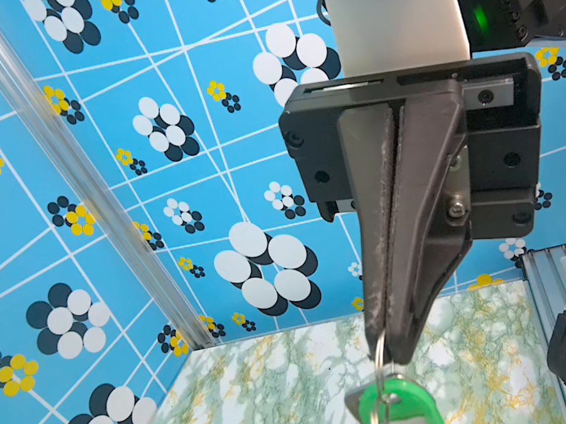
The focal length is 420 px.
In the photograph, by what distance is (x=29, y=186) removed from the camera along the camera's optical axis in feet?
2.622

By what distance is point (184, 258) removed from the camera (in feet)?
3.074

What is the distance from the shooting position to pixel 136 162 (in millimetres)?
843

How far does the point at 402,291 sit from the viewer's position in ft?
0.361

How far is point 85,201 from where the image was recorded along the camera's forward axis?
2.877ft

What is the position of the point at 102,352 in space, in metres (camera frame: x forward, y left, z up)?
(0.838, 0.311, -0.236)

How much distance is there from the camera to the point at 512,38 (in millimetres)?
221

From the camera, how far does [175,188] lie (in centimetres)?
85.0

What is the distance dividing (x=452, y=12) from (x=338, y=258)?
706 mm

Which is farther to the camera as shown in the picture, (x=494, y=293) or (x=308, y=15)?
(x=494, y=293)

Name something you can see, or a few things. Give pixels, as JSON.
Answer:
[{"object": "green key", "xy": [417, 408]}]

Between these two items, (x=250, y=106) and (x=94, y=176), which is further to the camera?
(x=94, y=176)

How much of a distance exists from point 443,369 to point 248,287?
0.460 meters

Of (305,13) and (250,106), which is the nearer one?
(305,13)

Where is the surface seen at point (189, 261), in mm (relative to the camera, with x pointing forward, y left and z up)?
(936, 182, -95)

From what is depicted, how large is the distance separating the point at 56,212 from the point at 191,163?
240 millimetres

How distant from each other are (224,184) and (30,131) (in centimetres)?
33.0

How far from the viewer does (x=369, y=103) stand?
0.147 m
